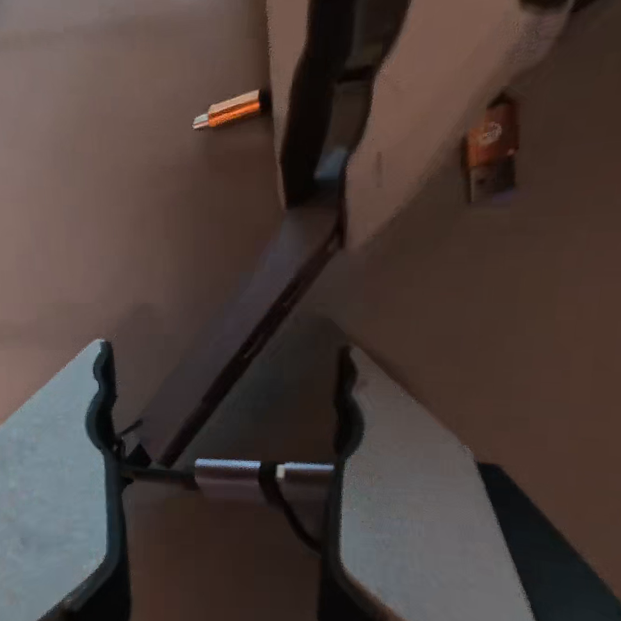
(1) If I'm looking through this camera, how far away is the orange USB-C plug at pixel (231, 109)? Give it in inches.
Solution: 8.1in.
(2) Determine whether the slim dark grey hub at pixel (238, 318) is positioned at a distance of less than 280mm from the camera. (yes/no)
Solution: Yes.
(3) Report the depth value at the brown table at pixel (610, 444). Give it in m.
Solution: 0.148m.
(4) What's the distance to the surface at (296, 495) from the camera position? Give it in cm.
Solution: 13.2cm.
